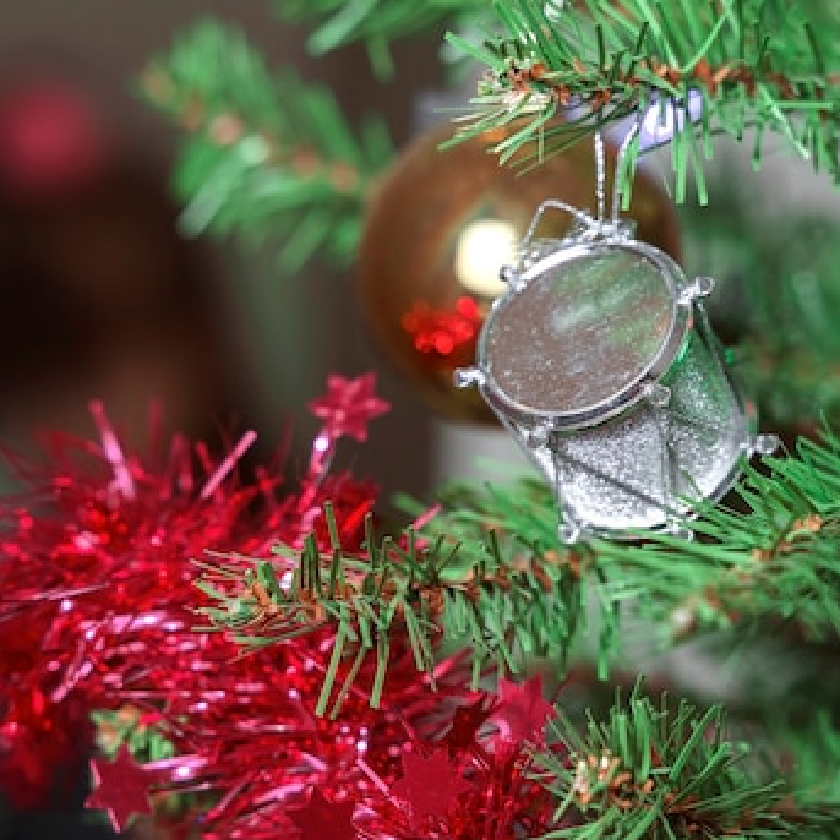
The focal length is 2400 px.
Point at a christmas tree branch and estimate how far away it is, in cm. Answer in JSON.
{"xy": [674, 586], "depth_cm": 38.3}
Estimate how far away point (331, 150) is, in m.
0.554
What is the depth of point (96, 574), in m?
0.381
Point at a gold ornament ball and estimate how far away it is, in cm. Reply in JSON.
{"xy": [466, 251], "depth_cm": 44.3}
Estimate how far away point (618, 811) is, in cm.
35.3
